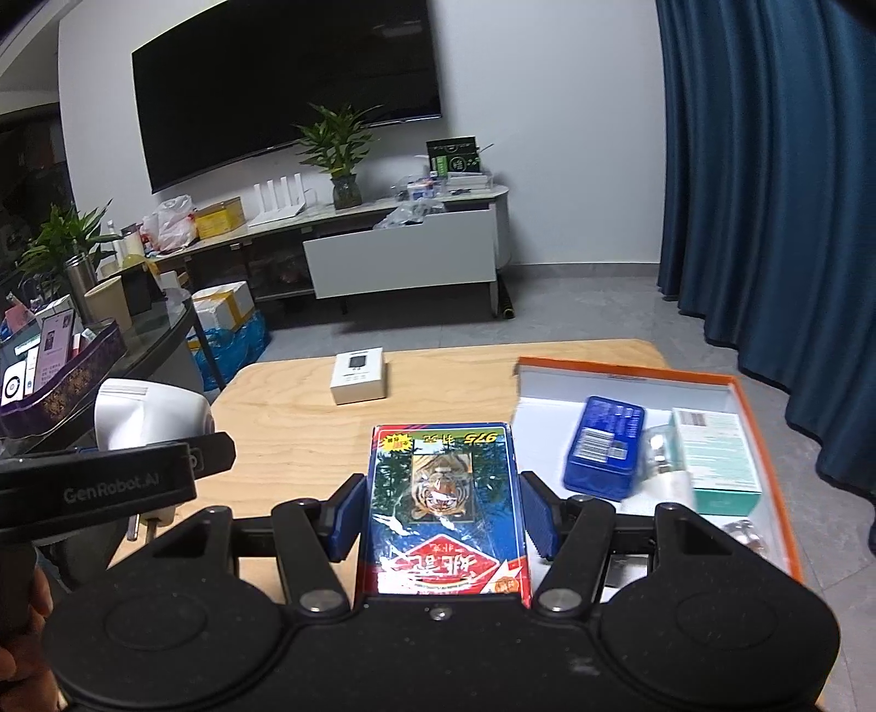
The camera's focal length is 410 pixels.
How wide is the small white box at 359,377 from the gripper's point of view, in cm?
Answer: 6.3
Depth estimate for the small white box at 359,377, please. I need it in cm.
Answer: 44.3
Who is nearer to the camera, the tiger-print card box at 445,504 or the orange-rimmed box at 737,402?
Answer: tiger-print card box
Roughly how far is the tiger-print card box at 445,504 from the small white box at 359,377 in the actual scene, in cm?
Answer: 34.3
